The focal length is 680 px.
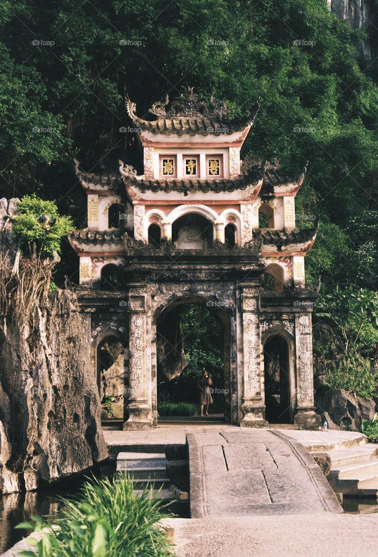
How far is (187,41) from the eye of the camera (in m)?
27.6

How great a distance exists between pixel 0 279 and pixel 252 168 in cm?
851

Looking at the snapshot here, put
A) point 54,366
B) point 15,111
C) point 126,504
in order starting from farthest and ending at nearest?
point 15,111 > point 54,366 > point 126,504

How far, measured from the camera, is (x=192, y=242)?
22.3 meters

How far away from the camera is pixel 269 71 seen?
104ft

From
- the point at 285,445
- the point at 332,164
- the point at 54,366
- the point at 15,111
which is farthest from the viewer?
the point at 332,164

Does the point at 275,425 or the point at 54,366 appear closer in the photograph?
the point at 54,366

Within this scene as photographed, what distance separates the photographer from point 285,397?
22422 millimetres

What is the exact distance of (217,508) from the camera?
32.5 feet

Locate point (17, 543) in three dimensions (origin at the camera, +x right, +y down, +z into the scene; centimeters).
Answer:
(-203, 315, 803)

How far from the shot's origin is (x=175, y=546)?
26.5ft

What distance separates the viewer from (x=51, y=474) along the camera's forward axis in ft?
52.0

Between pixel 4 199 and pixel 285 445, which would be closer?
pixel 285 445

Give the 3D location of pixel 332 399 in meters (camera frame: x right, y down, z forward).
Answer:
(5.15, 4.37, 24.41)

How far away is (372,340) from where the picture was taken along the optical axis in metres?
27.0

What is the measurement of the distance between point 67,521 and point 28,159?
19531mm

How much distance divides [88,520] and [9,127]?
19859 millimetres

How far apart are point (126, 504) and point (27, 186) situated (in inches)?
799

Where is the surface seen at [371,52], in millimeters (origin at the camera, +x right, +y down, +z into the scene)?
(11486, -14230, 42688)

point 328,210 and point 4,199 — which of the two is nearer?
point 4,199

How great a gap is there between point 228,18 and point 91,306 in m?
17.0

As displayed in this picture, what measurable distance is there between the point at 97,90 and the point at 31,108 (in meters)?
3.21

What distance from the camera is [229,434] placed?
14.3 meters
